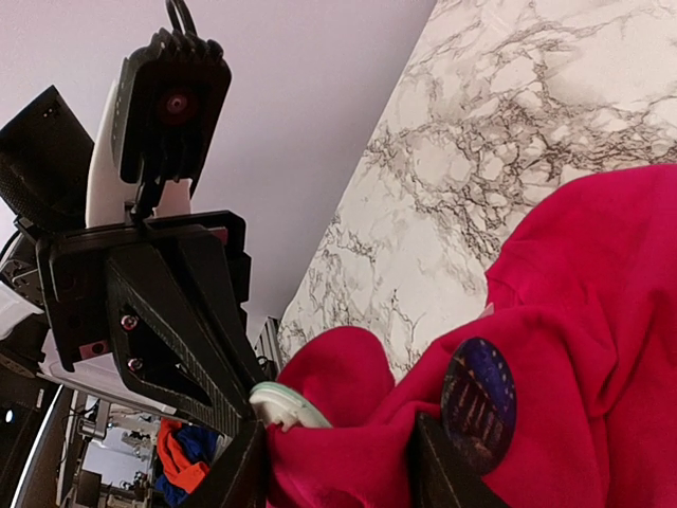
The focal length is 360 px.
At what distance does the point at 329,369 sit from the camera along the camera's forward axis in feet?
0.38

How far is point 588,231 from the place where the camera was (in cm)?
16.6

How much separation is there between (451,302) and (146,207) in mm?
223

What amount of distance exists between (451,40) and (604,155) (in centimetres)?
30.7

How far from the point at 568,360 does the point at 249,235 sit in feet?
1.85

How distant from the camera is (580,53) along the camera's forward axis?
0.21 meters

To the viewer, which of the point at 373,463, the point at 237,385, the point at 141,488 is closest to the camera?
the point at 373,463

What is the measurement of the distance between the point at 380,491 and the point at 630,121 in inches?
9.37

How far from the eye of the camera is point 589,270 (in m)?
0.16

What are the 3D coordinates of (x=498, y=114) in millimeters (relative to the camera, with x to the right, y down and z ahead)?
(149, -120, 283)

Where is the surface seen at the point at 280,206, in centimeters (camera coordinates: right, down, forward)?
(-8.5, -7.7, 62.9)

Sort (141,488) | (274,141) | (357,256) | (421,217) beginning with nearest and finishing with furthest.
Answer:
(421,217) < (357,256) < (274,141) < (141,488)

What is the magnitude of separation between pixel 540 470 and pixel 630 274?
0.329ft

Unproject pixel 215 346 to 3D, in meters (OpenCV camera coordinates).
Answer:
(-0.036, 0.030, 0.109)

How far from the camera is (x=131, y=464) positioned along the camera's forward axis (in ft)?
9.59

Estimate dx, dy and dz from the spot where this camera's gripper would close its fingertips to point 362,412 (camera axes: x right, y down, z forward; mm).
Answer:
(9, -3, 9)

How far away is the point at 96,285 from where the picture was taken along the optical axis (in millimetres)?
121

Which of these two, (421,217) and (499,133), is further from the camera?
(421,217)

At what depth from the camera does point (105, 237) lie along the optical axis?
0.13 metres

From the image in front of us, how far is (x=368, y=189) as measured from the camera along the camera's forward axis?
0.48 metres

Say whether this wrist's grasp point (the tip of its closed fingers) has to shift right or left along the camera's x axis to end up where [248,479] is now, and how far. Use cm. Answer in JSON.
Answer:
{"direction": "left", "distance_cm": 1.9}

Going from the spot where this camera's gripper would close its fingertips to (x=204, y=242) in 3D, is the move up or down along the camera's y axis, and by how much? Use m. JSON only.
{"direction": "up", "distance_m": 0.055}

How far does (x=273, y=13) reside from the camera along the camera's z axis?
0.51 metres

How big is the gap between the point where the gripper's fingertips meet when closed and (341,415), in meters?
0.009

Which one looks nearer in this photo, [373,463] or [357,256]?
[373,463]

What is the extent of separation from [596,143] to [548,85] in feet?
0.26
